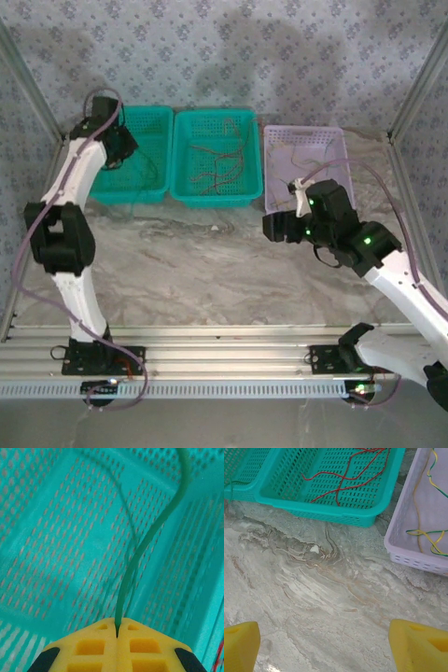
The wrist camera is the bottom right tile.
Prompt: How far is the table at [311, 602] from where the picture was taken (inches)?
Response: 13.9 in

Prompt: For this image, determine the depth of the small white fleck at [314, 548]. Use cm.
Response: 39.4 cm

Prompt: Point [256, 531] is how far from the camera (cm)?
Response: 45.4 cm

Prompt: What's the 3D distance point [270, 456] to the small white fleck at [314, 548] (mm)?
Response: 219 mm

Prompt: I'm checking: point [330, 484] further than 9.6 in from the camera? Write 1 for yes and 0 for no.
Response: 1

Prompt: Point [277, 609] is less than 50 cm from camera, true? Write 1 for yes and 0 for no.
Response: 1

